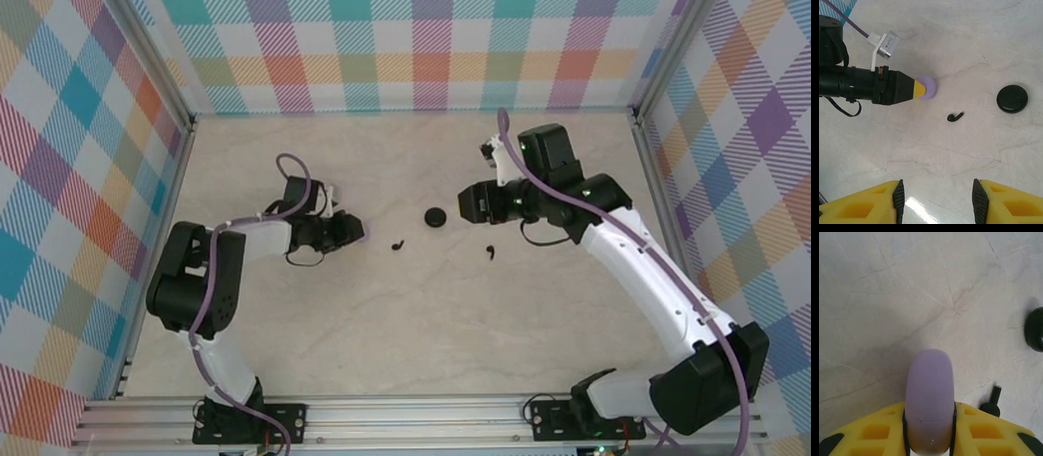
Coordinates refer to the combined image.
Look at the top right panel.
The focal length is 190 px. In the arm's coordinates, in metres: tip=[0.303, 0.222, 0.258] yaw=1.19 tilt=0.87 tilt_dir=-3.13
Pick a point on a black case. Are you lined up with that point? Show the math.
Black case: at (1012, 99)
Going straight down, the gripper lands at: (1000, 183)
Offset right in the image ~ 0.036 m
Offset up in the image ~ 0.132 m
Image right, in the arm's axes = (cos(yaw), sin(yaw)) = (cos(1.19), sin(1.19)) = (0.372, 0.928)
Image up, in the arm's axes = (-sin(yaw), cos(yaw)) = (-0.928, 0.372)
Move = offset right * image right + offset up * image up = 0.036 * (0.372, 0.928) + 0.132 * (-0.928, 0.372) = (-0.109, 0.083) m
New position = tip + move = (0.303, 0.222) + (-0.109, 0.083) = (0.194, 0.305) m
Distance to move = sqrt((-0.109)**2 + 0.083**2) = 0.137 m
Lined up (within 0.02 m)? 0.137 >= 0.02, so no
